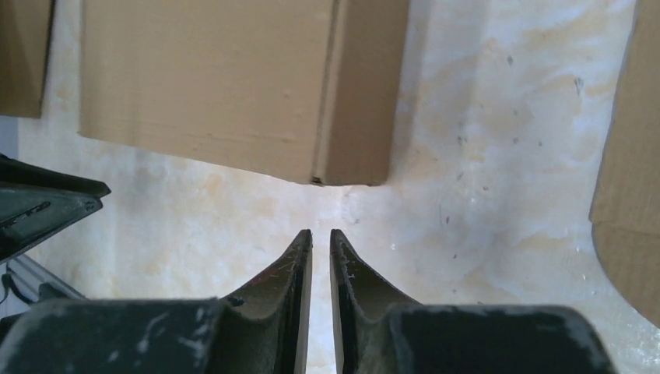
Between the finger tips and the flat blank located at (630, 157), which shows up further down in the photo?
the finger tips

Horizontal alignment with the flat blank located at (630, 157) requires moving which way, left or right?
right

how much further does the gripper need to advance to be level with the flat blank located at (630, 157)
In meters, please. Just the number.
0.013

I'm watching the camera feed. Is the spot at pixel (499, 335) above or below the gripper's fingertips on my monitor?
below

